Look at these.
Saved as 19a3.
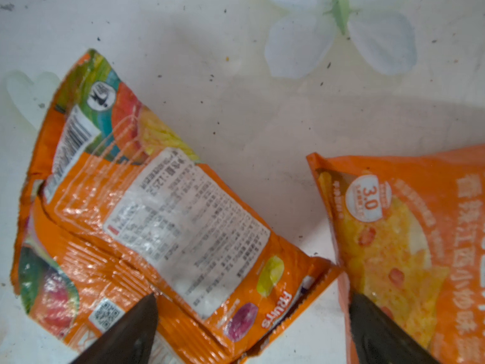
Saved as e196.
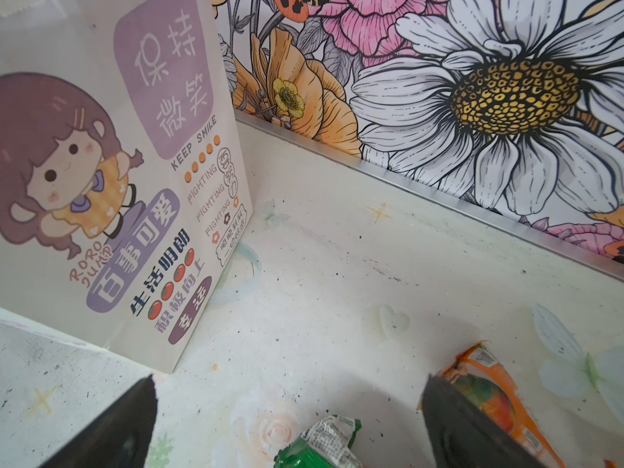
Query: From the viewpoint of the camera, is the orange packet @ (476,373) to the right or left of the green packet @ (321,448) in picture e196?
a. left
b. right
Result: b.
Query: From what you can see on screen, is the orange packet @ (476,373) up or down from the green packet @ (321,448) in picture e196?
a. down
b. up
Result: b.
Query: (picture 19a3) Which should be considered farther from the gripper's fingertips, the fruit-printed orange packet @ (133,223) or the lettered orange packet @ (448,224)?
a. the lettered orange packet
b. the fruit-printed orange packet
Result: a.
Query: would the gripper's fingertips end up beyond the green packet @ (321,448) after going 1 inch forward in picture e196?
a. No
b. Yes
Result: a.
